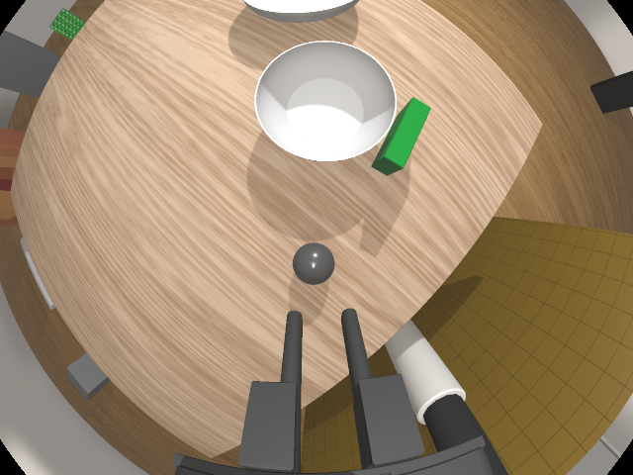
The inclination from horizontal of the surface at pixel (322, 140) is 2 deg.
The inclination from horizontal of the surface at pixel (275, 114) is 52 deg.
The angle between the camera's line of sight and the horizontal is 82 deg.
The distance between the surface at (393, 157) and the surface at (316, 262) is 11.7 cm.
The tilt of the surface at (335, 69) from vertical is 40 deg.
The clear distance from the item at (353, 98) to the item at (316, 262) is 7.9 cm.
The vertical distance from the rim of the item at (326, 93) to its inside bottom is 4.1 cm.
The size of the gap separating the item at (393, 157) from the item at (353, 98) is 0.5 cm.
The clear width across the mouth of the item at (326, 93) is 13.3 cm.
